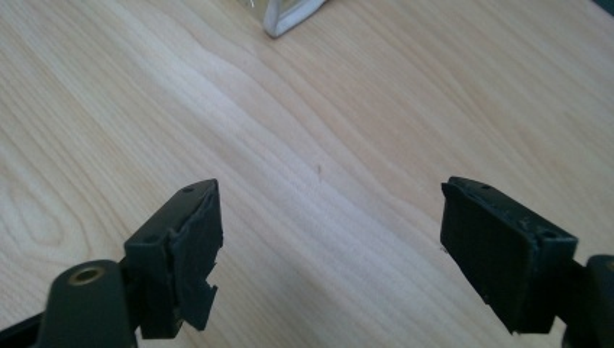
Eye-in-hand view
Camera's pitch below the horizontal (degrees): 62
